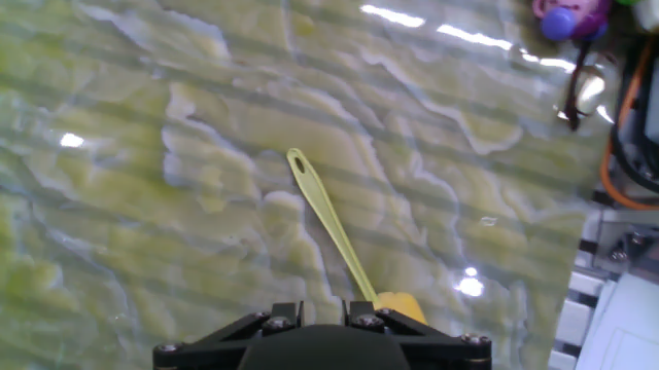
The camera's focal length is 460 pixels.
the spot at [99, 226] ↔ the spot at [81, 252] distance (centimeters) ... 2
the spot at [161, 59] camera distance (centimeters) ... 37
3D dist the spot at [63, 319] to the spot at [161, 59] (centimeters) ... 21
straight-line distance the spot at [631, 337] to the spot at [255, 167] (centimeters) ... 32
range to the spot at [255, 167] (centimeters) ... 36
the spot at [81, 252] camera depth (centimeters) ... 35
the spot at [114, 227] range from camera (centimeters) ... 36
